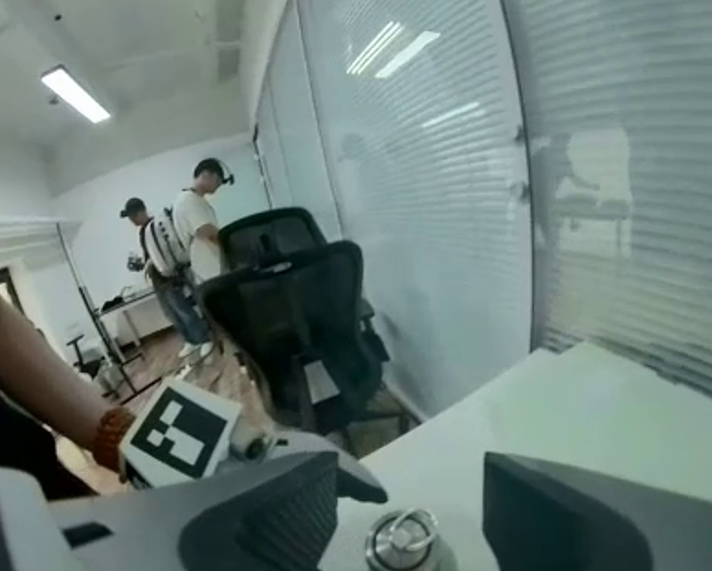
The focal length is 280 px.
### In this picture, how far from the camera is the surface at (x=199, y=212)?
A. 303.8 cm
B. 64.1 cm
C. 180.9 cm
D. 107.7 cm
C

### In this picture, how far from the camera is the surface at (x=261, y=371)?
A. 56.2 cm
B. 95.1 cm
B

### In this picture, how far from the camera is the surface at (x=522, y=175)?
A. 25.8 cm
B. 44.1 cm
B

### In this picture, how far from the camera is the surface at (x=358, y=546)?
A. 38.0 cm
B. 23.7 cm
B

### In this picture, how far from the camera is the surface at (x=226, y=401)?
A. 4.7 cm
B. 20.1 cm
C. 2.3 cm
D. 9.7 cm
B

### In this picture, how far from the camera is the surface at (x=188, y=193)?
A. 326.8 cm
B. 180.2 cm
B

